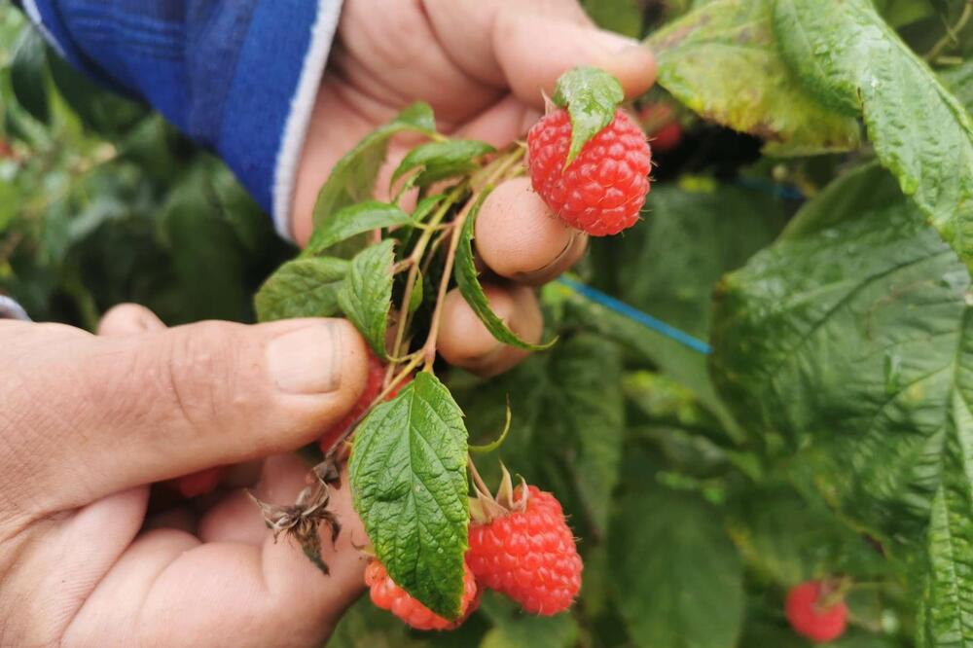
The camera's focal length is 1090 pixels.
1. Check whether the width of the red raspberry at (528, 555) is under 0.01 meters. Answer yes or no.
no
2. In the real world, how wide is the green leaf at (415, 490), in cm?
1.9
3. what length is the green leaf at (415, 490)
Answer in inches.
1.5
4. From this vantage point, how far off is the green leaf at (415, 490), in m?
0.182
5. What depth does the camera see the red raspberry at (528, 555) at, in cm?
19.8
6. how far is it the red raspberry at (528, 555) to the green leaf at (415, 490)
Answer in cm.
2.9
